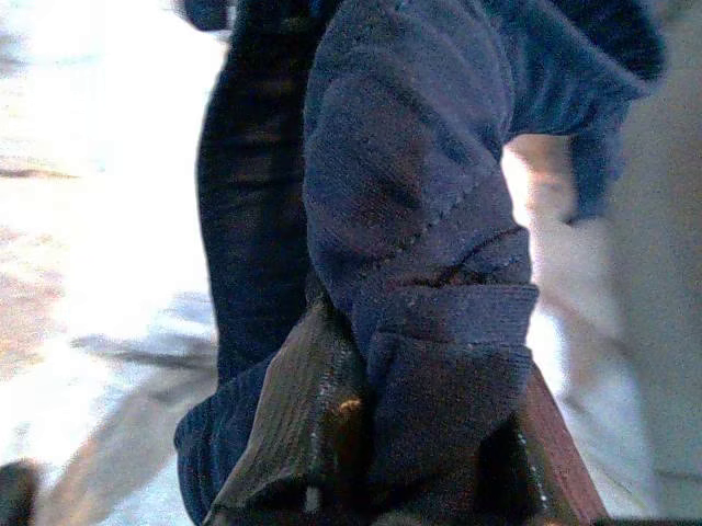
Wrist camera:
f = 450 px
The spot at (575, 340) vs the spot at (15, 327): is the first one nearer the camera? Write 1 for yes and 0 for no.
0
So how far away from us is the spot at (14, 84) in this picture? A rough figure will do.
87 centimetres
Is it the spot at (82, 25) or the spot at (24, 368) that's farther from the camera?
the spot at (82, 25)
